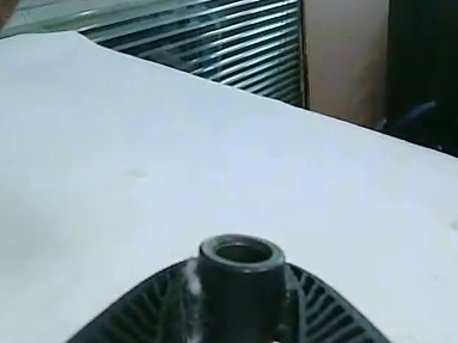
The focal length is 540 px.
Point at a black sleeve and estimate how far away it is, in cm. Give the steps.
Location: (234, 319)
Edge pixels: (189, 313), (275, 334)
Span in pixels = √((275 − 189)² + (334 − 313)²) = 89 px
Actual span ≈ 2.0 cm
Depth = focal length × actual span / span in pixels = 540 × 2.0 / 89 = 12.1 cm
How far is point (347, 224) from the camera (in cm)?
38.9
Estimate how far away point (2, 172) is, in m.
0.441
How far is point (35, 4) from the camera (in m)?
0.835
